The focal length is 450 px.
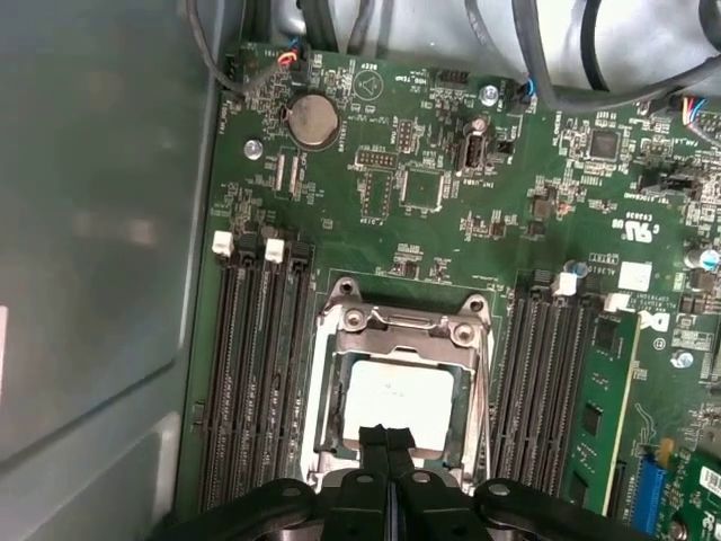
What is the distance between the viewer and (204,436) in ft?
0.642

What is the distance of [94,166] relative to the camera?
0.370 feet

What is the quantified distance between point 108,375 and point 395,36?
0.590 ft

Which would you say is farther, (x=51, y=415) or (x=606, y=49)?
(x=606, y=49)

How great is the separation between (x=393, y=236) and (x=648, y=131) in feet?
0.389

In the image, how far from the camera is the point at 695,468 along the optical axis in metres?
0.172

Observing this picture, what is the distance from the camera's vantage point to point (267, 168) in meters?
0.190

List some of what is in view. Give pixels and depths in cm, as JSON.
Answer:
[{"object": "cpu", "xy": [401, 390], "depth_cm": 18.8}]

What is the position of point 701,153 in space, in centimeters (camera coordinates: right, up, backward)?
(14.7, 5.3, -19.0)

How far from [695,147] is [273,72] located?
0.181m

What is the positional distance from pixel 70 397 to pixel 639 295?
215 mm

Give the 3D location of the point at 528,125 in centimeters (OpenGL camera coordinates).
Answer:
(7.2, 6.4, -18.9)

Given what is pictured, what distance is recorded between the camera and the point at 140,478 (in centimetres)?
17.5

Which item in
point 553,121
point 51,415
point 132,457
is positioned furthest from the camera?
point 553,121

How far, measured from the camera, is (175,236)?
0.555 feet

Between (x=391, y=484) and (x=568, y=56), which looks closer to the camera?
(x=391, y=484)

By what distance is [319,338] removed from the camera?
0.631 ft

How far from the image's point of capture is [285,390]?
0.194 m
